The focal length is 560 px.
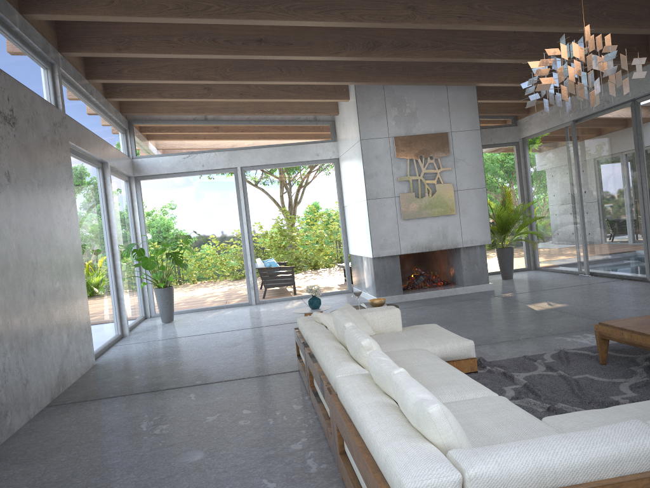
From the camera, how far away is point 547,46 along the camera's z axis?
7.59 m

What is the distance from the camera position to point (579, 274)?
33.7 feet

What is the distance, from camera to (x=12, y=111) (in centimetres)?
506

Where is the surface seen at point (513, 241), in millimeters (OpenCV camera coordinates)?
(3548, -42, 10611)

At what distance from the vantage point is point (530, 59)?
24.8 feet

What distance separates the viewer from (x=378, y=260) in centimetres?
926

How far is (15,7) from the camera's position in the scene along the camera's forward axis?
18.0ft

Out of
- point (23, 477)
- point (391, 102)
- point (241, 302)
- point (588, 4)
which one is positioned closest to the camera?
point (23, 477)

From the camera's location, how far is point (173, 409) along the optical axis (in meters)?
4.56

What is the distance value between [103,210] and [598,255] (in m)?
8.18

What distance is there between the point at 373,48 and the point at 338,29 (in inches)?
19.9

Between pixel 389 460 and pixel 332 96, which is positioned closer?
pixel 389 460

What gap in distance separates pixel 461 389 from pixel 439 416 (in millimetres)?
1368

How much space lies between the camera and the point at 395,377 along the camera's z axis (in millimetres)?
2439

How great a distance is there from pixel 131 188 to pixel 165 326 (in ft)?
9.68

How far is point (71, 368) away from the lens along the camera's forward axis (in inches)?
231

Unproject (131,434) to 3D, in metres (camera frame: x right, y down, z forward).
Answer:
(-1.39, 1.37, 4.05)

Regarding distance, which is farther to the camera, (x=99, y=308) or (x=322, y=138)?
(x=322, y=138)

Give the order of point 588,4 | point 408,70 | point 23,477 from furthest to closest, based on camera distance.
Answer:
point 408,70 → point 588,4 → point 23,477

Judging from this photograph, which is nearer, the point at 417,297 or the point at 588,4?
the point at 588,4

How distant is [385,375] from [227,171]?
28.8ft

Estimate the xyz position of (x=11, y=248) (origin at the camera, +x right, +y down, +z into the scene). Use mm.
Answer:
(-2627, 35, 4712)

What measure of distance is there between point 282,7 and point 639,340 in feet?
15.0
